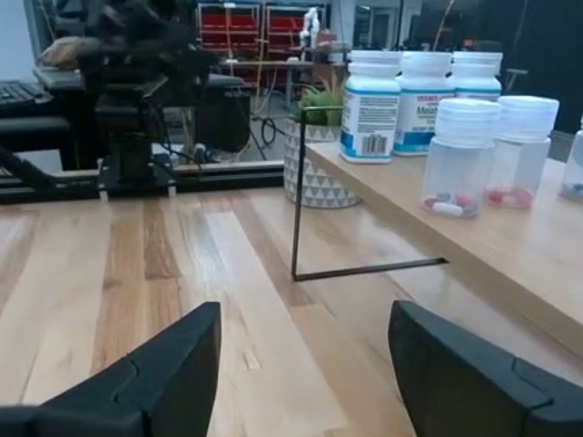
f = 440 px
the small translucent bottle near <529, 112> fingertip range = 0.221 metres
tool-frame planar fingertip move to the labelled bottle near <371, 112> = Right by 0.071 metres, up by 0.034 metres
